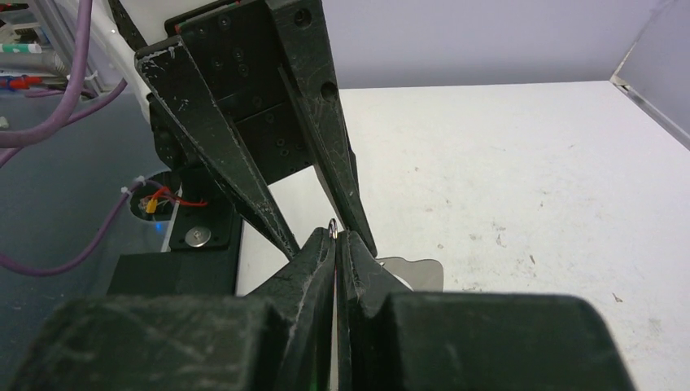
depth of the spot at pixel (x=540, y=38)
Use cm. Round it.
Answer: Somewhere near 68 centimeters.
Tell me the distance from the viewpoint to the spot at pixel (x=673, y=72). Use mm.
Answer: I'd estimate 633 millimeters.
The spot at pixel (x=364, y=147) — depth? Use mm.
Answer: The camera is 557 millimeters from the spot at pixel (x=364, y=147).
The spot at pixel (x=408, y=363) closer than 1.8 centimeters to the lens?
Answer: nope
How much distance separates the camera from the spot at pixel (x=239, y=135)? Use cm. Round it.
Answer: It's about 16 centimeters away.
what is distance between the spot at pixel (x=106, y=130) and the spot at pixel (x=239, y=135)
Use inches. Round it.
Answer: Straight line: 21 inches.
